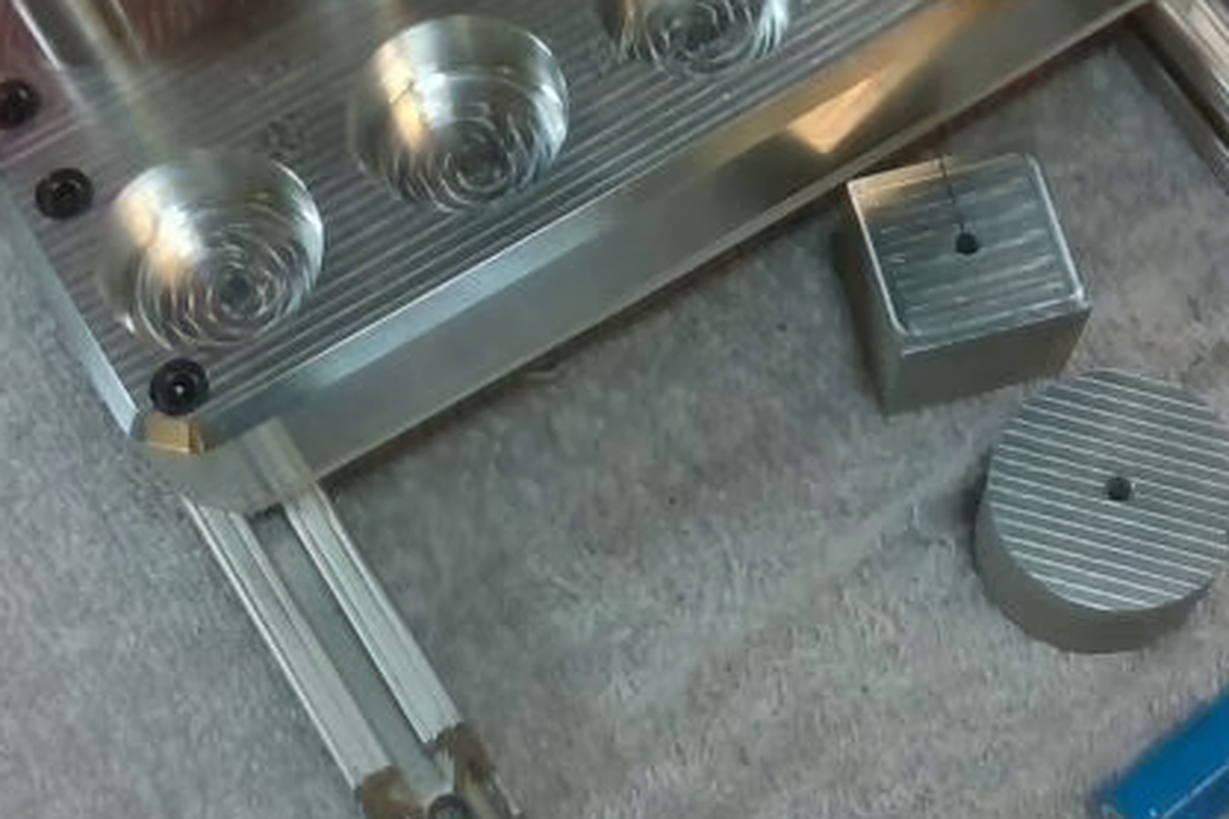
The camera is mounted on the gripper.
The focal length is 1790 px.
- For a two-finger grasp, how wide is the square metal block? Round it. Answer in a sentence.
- Edge to edge, the square metal block spans 4 cm.
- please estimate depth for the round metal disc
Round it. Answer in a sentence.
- The round metal disc sits 34 cm from the camera.
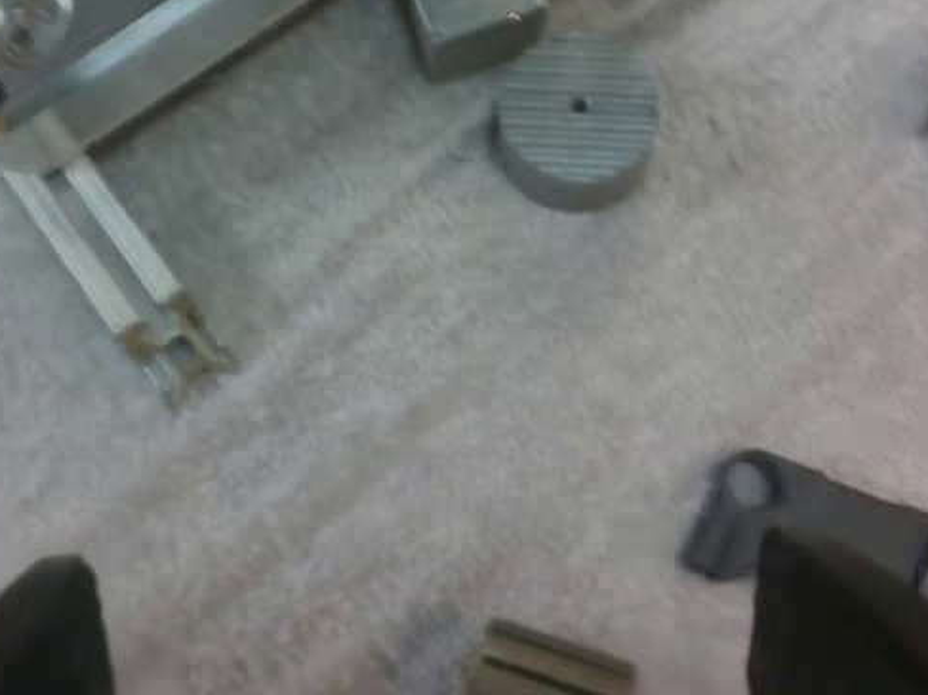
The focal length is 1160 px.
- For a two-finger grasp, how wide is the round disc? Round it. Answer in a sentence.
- Edge to edge, the round disc spans 5 cm.
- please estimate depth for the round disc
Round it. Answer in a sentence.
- The round disc sits 36 cm from the camera.
